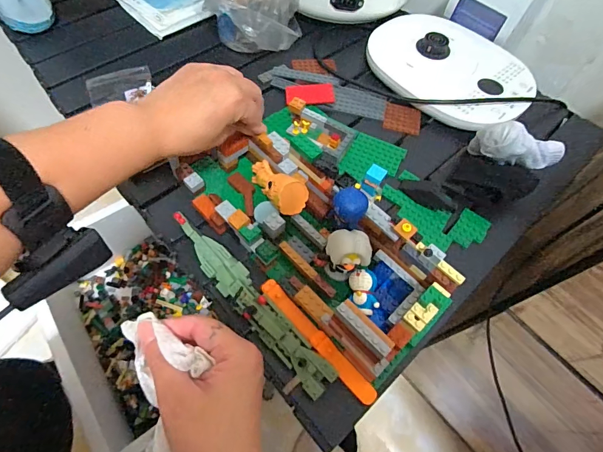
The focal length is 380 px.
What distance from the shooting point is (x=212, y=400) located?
0.790ft

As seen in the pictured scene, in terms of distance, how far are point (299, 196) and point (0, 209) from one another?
24.8 cm

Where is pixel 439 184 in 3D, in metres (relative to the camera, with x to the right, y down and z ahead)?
(0.164, -0.050, 0.456)

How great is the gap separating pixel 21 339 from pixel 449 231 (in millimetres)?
859

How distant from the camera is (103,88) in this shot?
480 millimetres

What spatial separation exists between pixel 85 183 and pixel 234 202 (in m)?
0.189

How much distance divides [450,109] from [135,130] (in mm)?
395

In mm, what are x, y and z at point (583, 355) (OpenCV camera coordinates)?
(271, 123, 391)

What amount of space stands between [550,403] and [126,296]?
75.5cm

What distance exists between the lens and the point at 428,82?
516 millimetres

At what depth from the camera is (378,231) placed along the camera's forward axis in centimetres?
36.7

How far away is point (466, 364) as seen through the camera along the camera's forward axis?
1.820 feet

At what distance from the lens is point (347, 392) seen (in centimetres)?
33.9

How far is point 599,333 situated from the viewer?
1.174 ft

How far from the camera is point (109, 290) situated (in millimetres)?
817

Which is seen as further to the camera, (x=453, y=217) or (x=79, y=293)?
(x=79, y=293)

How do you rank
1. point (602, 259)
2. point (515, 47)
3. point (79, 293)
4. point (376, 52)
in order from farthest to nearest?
point (79, 293)
point (515, 47)
point (376, 52)
point (602, 259)

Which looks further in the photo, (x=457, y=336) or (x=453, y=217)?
(x=457, y=336)

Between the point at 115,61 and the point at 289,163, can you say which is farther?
the point at 115,61

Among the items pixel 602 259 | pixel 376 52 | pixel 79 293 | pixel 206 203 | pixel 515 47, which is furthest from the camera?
pixel 79 293

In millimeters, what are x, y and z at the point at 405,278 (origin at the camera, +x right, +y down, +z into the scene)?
(97, 48, 366)

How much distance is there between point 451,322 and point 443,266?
0.800ft

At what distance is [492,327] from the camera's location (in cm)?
46.2
